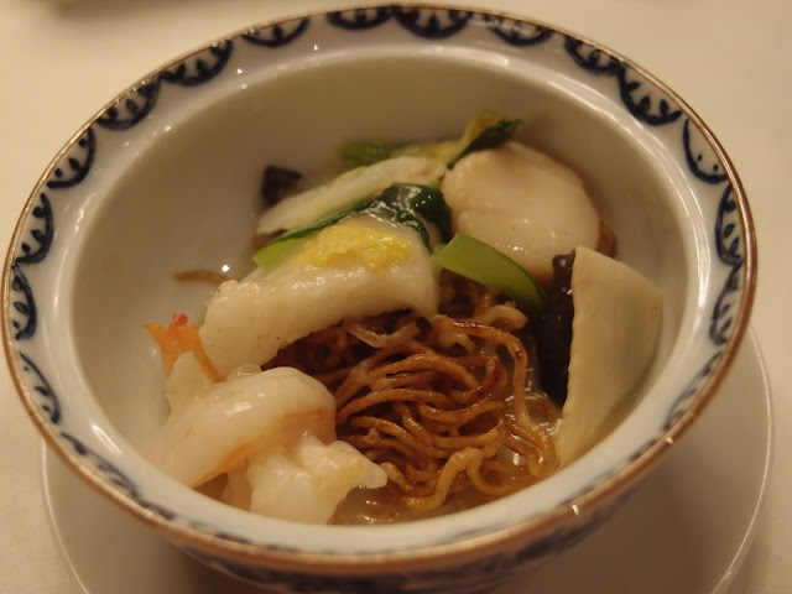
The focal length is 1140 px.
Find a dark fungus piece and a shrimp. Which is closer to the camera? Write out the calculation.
Dark fungus piece: at (556, 331), depth ~ 20.8 cm
Shrimp: at (236, 420), depth ~ 18.7 cm
Comparison: 18.7 < 20.8
Answer: shrimp
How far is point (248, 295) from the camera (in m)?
0.208
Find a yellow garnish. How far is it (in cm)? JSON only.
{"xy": [355, 248], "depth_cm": 21.0}
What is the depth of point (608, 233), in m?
0.231
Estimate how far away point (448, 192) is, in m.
0.230
